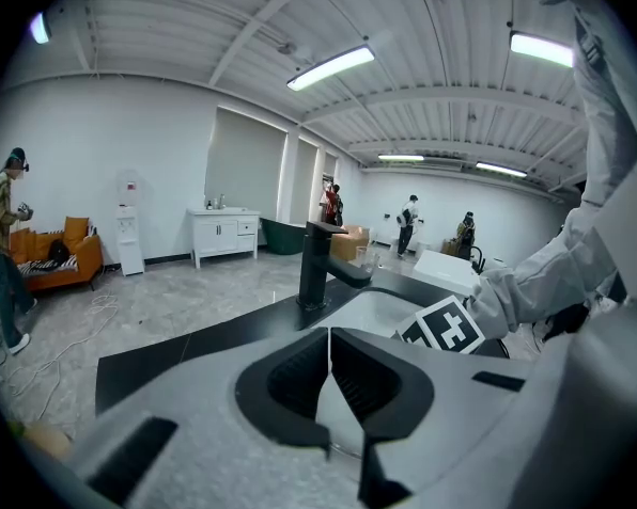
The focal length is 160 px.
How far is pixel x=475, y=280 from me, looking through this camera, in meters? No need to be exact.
About 1.14 m
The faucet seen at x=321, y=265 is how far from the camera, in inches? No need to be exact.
About 11 in
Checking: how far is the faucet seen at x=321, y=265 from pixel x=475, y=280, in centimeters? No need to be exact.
About 172 cm
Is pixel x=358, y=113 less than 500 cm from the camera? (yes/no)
Yes
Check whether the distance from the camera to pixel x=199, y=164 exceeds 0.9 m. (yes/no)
Yes
